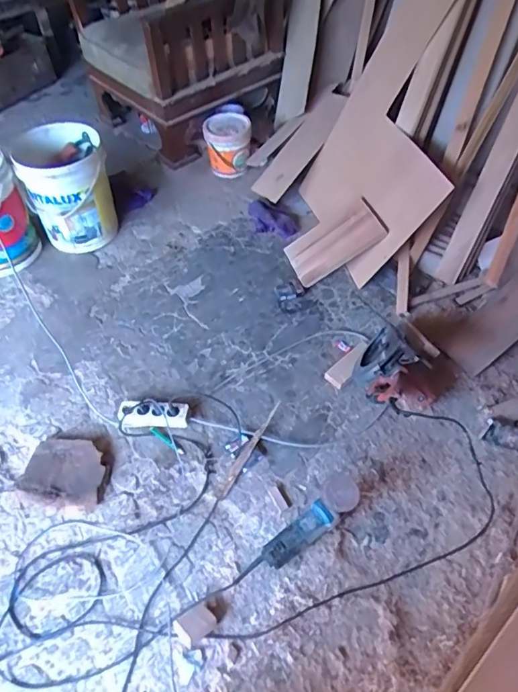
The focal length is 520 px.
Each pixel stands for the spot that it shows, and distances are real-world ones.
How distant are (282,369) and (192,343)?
1.000ft

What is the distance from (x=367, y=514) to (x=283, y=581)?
0.27 m

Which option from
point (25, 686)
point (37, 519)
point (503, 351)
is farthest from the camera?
point (503, 351)

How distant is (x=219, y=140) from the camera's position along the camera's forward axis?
6.931ft

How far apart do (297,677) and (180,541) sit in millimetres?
398

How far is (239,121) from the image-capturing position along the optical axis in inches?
84.99

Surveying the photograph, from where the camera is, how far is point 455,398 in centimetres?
148.3

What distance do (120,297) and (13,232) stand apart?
1.347 feet

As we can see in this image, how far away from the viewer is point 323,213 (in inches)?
76.94

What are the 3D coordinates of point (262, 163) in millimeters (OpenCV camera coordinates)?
(16, -766, 2165)

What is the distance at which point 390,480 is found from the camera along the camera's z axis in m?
1.35

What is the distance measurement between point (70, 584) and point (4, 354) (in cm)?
77.5

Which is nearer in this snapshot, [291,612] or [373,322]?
[291,612]

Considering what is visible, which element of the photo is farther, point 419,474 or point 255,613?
point 419,474

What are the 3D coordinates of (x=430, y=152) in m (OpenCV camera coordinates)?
(0.608, -0.684, 1.826)

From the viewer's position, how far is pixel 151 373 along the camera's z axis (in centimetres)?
159.7

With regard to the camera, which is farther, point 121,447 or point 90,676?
point 121,447

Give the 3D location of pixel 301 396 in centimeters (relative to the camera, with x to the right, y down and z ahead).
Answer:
(12.6, 15.0, 152.8)

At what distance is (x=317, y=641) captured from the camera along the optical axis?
111.3 centimetres

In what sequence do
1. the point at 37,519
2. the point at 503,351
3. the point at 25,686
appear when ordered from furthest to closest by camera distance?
1. the point at 503,351
2. the point at 37,519
3. the point at 25,686

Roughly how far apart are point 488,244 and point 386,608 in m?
1.17

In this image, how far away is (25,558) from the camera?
126.1cm

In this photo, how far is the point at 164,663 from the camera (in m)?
1.10
